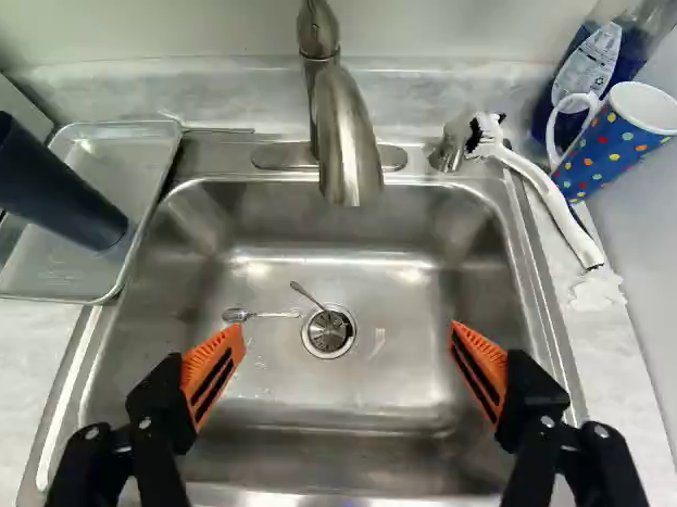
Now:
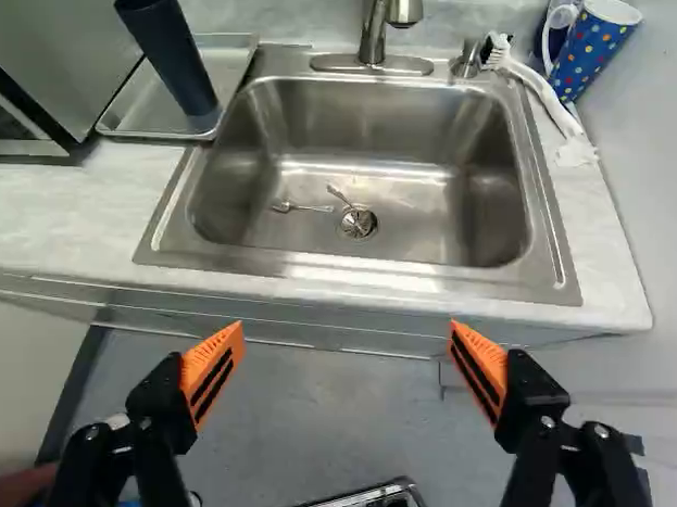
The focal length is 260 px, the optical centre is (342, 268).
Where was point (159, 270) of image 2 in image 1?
hidden
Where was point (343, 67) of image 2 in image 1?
[292, 165]
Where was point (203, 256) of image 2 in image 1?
hidden
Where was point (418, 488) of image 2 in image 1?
out of view
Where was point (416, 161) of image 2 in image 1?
[394, 249]
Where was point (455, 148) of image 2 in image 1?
[439, 243]
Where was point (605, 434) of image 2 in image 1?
on the gripper
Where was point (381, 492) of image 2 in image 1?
out of view
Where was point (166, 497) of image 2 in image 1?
on the gripper
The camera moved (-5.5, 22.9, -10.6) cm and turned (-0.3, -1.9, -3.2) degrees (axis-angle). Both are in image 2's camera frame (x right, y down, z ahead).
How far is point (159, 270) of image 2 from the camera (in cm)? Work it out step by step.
Same point in image 1: hidden, so can't triangulate
Estimated depth ≈ 37.7 cm
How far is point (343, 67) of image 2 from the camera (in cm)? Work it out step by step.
Same point in image 1: (292, 165)
Lens distortion: small
Without the rotation = (292, 165) rotated by (0.3, 1.9, 3.2) degrees = (307, 162)
Disparity in y = 162 - 67 = 95 px
Pixels from centre = 162 - 268 = -106 px
Depth = (focal length · move down - pixels from centre · move ahead) / disparity = (260 · 22.9 - (-106) · (-10.6)) / 95 = (5954 - 1123.6) / 95 = 4830.4 / 95 = 50.8 cm
